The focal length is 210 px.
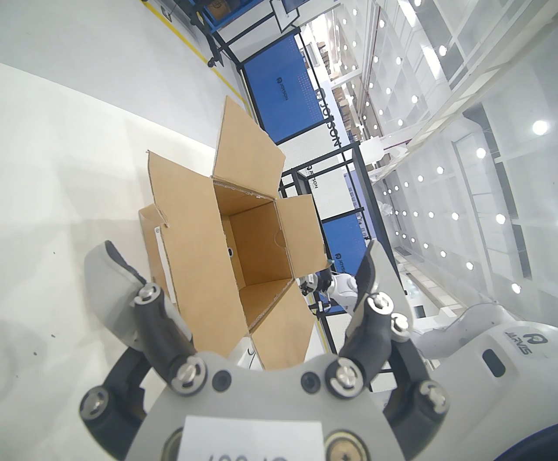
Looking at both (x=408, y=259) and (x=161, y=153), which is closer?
(x=161, y=153)

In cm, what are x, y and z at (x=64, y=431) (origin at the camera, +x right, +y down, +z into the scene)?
(-21.6, 21.1, 19.0)

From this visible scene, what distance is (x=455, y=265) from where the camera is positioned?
4938mm

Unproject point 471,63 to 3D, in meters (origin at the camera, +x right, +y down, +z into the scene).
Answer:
(3.523, -2.936, 3.163)

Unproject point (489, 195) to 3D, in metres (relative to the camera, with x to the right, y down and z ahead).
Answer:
(4.384, -0.762, 3.798)

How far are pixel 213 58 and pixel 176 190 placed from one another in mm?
2980

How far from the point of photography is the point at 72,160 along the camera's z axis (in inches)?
11.21

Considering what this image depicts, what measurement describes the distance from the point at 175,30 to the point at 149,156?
2666 mm

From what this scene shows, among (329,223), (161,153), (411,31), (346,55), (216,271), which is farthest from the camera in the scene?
(346,55)

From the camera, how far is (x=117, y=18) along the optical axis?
1245mm

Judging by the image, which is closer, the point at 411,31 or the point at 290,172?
the point at 290,172

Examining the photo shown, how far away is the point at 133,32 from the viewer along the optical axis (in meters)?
1.355

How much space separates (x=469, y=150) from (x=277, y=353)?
5842 mm

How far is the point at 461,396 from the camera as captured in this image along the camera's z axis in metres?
0.323

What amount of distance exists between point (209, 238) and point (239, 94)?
3410 mm

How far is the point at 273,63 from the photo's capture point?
306.3 centimetres

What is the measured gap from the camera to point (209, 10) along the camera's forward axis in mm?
2076

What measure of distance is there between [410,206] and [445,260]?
174.8 centimetres

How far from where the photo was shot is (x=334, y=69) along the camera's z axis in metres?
5.252

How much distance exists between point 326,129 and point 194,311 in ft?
10.797

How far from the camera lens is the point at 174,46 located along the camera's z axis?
70.75 inches

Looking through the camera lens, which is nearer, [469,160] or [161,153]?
[161,153]

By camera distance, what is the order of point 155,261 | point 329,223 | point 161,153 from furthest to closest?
point 329,223 > point 161,153 > point 155,261
